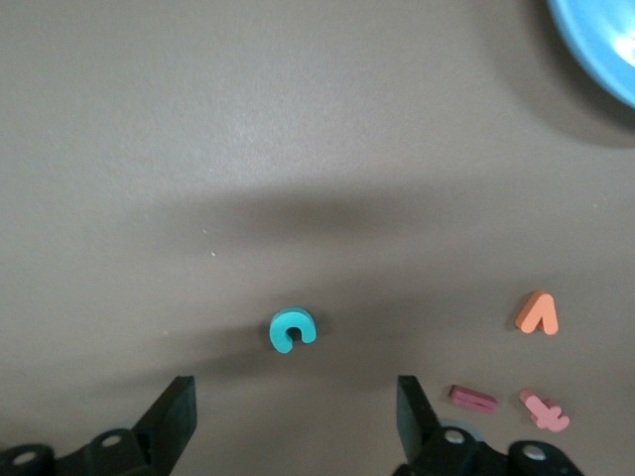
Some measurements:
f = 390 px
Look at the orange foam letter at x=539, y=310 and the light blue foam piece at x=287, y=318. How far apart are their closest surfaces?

11.5 centimetres.

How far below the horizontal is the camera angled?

80°.

